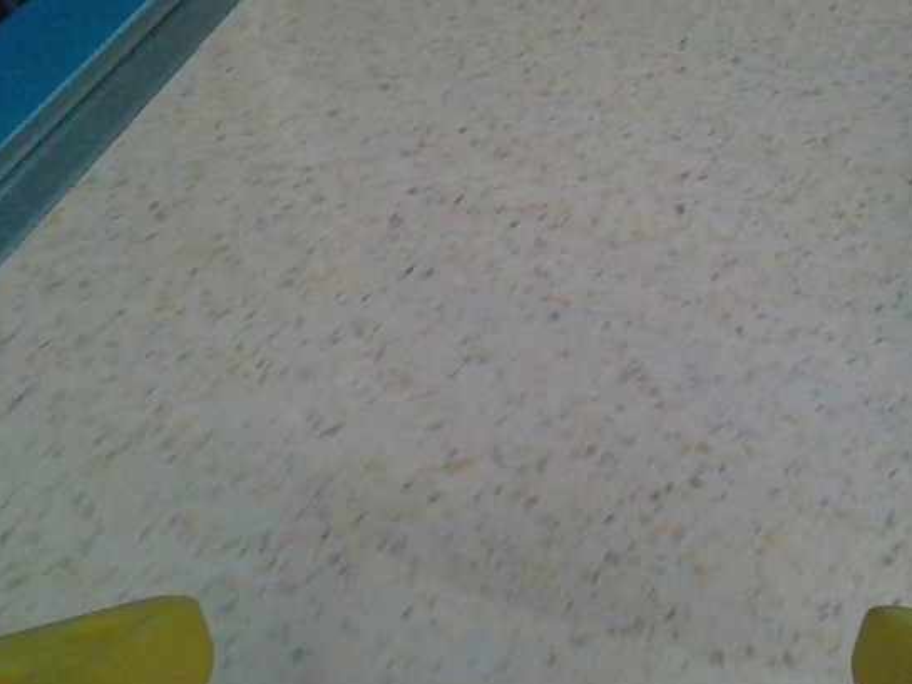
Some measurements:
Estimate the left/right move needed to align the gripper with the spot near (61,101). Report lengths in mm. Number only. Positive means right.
-220
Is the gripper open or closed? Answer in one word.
Open
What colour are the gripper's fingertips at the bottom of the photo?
Yellow
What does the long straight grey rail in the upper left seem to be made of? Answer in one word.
Metal
